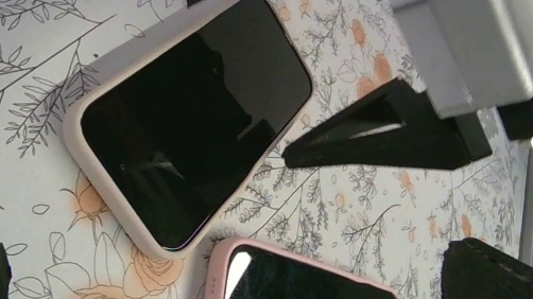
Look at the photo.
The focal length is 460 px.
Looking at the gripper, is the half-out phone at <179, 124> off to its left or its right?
Left
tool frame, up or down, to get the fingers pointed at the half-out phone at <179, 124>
Down
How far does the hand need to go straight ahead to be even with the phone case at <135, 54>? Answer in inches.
5.0in
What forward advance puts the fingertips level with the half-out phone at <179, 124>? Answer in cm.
10.8cm
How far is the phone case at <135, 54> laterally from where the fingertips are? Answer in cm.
Left 3.9cm
